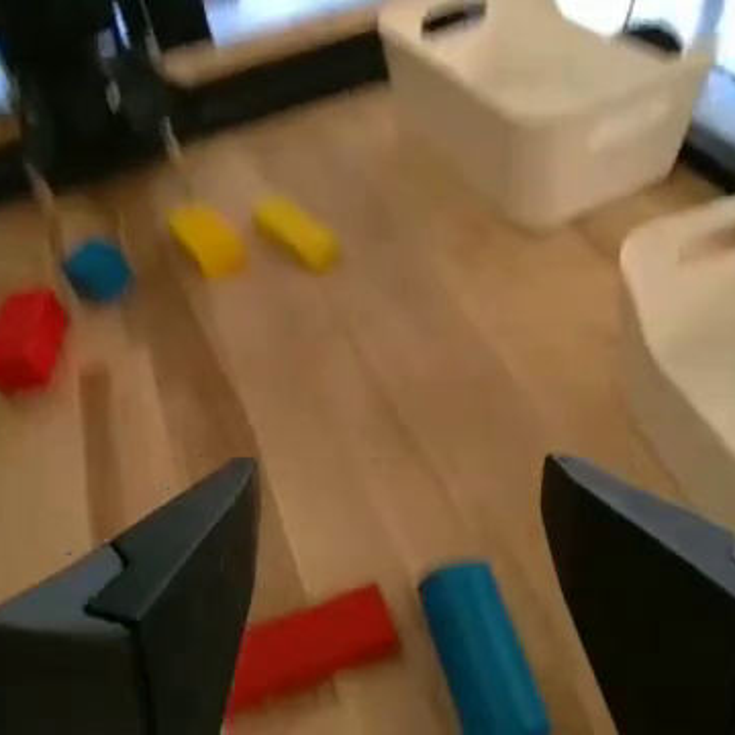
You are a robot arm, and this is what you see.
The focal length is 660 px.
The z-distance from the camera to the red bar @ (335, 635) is 26 centimeters.
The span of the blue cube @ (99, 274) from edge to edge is 4 centimeters.
